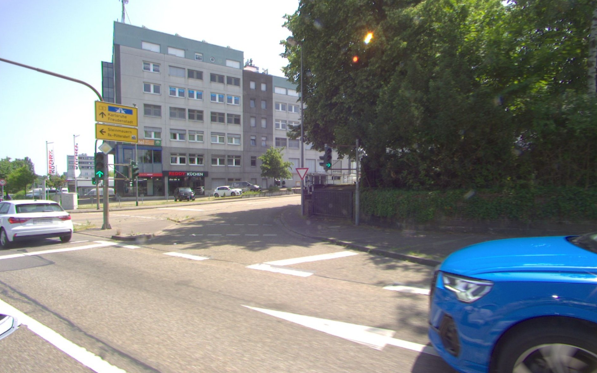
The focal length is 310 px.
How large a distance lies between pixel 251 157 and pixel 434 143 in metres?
44.1

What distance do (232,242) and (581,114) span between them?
428 inches

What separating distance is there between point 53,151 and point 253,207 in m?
25.0

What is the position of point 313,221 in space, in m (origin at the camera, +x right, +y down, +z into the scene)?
(0.76, 1.73, 15.96)

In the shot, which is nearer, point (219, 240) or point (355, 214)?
point (219, 240)

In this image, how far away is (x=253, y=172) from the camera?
5252 cm

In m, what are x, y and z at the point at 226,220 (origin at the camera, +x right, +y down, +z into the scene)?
(-4.13, 1.89, 17.86)

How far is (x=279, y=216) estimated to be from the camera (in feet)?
67.9

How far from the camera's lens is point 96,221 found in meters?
18.5

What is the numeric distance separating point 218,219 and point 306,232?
8216 mm

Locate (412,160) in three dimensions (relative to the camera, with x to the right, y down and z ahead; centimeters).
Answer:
(406, -87, 1116)

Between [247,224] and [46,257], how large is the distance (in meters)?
8.92

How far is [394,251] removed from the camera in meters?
7.62

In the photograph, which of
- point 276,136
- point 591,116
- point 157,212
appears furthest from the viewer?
point 276,136

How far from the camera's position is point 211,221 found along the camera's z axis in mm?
17192

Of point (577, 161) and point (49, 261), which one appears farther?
point (577, 161)

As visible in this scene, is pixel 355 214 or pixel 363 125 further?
pixel 355 214

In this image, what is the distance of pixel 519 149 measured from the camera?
29.5 ft

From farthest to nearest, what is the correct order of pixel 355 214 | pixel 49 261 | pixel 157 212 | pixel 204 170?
1. pixel 204 170
2. pixel 157 212
3. pixel 355 214
4. pixel 49 261

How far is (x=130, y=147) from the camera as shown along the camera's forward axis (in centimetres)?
4293

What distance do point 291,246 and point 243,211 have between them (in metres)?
15.6

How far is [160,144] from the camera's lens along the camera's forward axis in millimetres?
44945

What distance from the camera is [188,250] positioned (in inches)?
342
